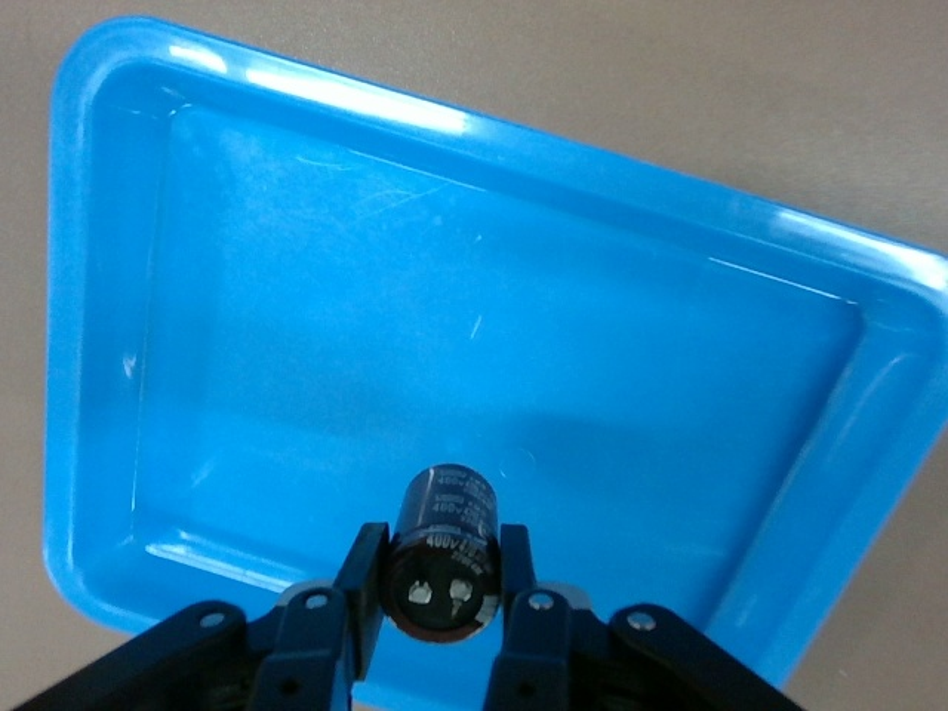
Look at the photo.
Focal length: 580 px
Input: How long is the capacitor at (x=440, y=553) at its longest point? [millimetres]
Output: Roughly 51 mm
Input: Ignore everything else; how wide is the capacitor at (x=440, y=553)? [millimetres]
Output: Roughly 27 mm
